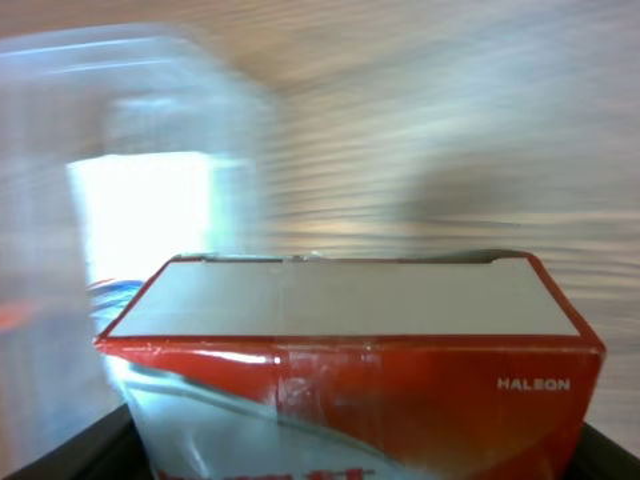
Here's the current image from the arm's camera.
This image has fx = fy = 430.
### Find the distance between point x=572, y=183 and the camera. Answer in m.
0.247 m

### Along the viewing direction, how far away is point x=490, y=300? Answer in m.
0.063 m

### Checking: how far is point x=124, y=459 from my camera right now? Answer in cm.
6.9 cm

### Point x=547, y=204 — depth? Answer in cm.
25.3 cm

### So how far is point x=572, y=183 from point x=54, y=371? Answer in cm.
46.0 cm

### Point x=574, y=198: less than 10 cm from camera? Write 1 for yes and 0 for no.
0

